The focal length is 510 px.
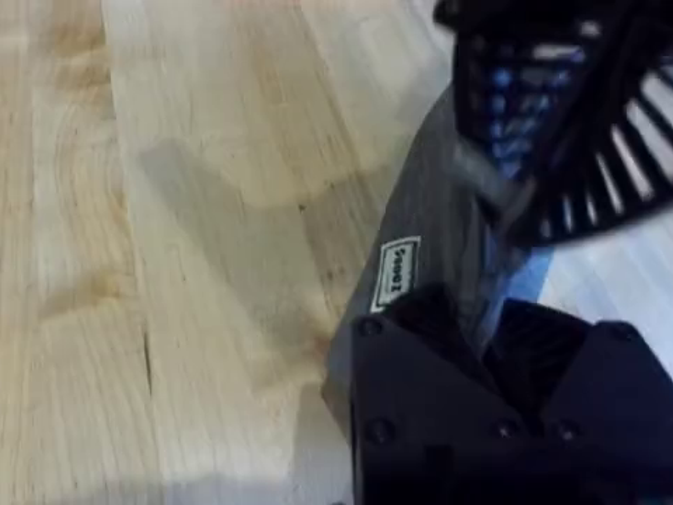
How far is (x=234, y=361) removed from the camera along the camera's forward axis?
25.2cm

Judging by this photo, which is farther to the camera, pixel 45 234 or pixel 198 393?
pixel 45 234

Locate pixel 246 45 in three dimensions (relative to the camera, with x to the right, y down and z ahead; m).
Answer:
(-0.061, -0.140, 0.348)

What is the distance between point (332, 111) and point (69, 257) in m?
0.18

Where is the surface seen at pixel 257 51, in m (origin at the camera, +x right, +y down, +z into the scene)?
(-0.053, -0.135, 0.346)

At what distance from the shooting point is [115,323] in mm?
254

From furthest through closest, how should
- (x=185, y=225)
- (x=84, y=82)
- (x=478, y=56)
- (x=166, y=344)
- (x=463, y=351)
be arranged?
(x=84, y=82)
(x=185, y=225)
(x=166, y=344)
(x=463, y=351)
(x=478, y=56)

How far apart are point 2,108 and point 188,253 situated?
14.8 cm

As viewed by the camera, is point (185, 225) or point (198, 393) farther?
point (185, 225)

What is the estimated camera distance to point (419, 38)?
369 mm

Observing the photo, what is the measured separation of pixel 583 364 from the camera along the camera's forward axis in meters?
0.14

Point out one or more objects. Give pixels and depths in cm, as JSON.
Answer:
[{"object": "small white label", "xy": [398, 274], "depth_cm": 20.3}]

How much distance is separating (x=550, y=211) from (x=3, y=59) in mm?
341

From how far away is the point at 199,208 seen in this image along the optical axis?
0.945 feet

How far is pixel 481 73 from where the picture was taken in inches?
5.12

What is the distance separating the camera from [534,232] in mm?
159

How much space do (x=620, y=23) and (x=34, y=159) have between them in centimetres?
29.5

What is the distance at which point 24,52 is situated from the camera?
1.067 feet
